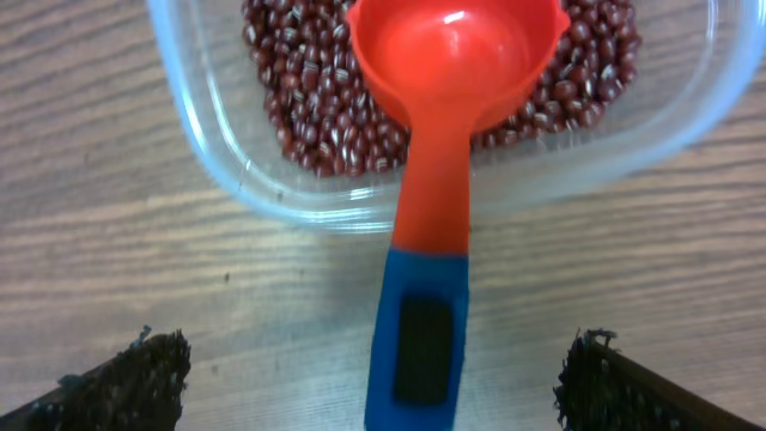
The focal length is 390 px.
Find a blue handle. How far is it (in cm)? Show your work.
Pixel: (413, 384)
Edge pixels: (374, 339), (463, 348)
Apparent span = √((463 − 374)² + (348 − 339)²) = 89 px
Physical span ≈ 2.2 cm
Distance from the camera = focal length × physical span / apparent span = 390 × 2.2 / 89 = 9.6 cm
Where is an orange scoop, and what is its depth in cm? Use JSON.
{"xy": [453, 54], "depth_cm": 14.5}
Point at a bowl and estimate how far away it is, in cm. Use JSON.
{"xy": [703, 34], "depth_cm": 16.7}
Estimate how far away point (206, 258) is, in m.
0.195
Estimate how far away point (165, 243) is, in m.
0.194
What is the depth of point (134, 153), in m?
0.188
